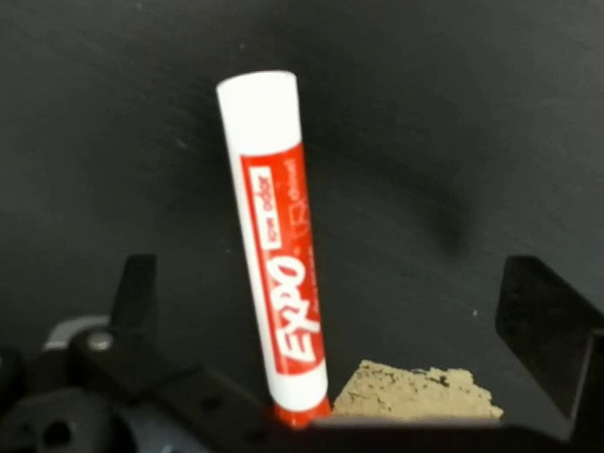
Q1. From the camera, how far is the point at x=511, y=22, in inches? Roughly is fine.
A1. 7in

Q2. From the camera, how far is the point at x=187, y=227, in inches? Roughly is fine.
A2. 7in

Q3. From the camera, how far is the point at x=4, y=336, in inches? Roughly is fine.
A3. 7in

